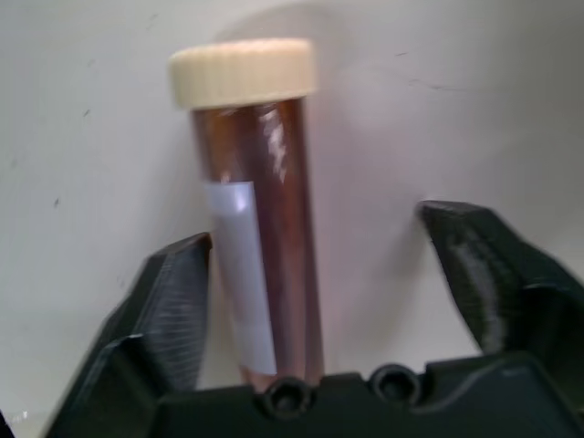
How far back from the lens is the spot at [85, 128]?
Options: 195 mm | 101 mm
101 mm
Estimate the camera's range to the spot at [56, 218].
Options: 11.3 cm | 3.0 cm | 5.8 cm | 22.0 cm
11.3 cm
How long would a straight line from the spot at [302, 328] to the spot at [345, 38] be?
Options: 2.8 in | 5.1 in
2.8 in
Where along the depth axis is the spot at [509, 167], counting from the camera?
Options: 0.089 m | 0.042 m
0.089 m
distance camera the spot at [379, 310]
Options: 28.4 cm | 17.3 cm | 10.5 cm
10.5 cm
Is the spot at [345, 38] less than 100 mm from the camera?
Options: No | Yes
Yes
